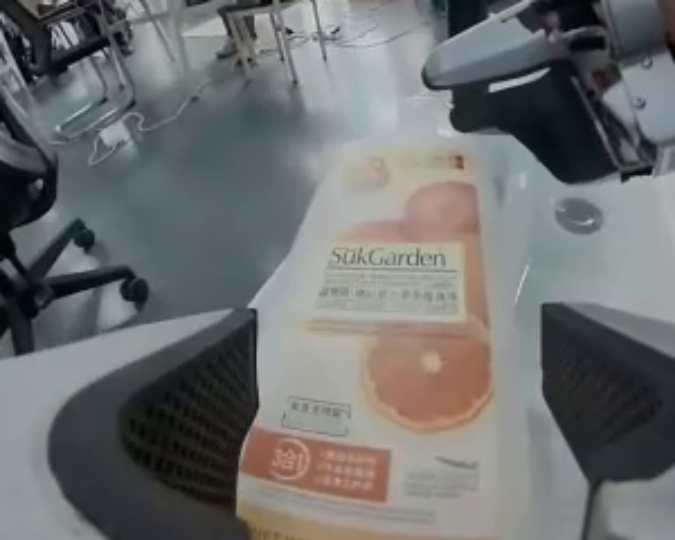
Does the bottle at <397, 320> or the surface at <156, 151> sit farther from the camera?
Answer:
The surface at <156, 151>.
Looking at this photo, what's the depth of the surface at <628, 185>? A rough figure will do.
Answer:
32 cm.
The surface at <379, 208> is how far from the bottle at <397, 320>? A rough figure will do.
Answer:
5 cm.
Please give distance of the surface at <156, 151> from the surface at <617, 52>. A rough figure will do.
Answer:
164 cm.
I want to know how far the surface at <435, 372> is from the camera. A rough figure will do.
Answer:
11 cm.
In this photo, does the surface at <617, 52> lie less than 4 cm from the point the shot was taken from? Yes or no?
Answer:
No.
